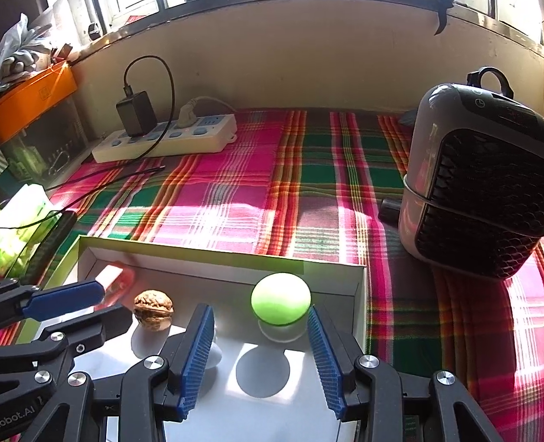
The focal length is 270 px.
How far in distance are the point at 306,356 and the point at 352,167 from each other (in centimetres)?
21.0

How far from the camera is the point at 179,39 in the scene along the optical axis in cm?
35.6

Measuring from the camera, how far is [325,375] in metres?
0.082

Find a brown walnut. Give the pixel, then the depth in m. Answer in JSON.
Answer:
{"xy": [154, 304], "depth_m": 0.156}

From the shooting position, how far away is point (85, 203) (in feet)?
0.995

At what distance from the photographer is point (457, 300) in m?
0.156

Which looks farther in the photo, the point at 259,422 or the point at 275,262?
the point at 275,262

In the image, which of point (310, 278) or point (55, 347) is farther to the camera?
point (310, 278)

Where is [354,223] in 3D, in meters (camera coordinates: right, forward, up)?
(0.070, 0.219, -0.001)

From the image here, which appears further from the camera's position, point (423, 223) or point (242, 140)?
point (242, 140)

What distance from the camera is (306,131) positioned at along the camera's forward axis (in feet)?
1.170

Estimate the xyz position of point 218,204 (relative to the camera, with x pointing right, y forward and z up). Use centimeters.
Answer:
(-5.2, 25.6, 1.6)

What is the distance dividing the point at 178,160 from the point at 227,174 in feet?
0.285

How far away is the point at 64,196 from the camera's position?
0.331 m

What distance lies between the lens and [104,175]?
0.357 meters

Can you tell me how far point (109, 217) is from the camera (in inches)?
10.64

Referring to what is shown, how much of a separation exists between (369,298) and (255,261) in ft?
0.272

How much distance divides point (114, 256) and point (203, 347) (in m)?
0.160
